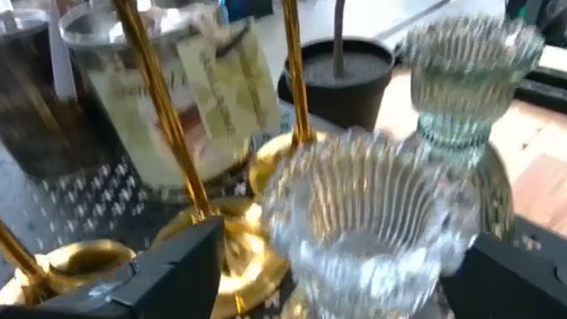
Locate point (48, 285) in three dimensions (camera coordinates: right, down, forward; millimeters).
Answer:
(-95, 51, 147)

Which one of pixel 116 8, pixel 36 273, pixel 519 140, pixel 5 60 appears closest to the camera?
pixel 116 8

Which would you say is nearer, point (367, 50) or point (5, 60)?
point (5, 60)

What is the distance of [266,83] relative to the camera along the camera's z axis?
0.589 ft

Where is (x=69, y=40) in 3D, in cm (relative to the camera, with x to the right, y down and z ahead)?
(-9.1, -5.0, 15.9)

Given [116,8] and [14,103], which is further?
[14,103]

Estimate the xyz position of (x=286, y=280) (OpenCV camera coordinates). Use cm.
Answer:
(0.1, 5.6, 16.6)

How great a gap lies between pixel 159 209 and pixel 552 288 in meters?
0.192

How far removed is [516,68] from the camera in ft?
0.342

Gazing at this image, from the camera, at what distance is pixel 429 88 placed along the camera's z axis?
0.115 metres

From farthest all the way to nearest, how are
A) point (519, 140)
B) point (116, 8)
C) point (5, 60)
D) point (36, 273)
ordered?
1. point (519, 140)
2. point (5, 60)
3. point (36, 273)
4. point (116, 8)

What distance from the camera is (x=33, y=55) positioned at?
19.6cm

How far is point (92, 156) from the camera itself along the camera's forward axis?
244mm

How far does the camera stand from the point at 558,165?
432 millimetres

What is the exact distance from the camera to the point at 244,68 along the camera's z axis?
0.562 feet

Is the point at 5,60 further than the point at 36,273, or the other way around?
the point at 5,60

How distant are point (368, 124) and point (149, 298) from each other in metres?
0.432

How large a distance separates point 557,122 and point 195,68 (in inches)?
21.67

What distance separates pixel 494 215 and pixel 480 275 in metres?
0.071

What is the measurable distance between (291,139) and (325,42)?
314 millimetres

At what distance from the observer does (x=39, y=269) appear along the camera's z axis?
0.143 m

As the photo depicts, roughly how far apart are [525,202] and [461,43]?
35.7 cm

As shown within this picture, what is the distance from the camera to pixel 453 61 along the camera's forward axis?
11.1 centimetres
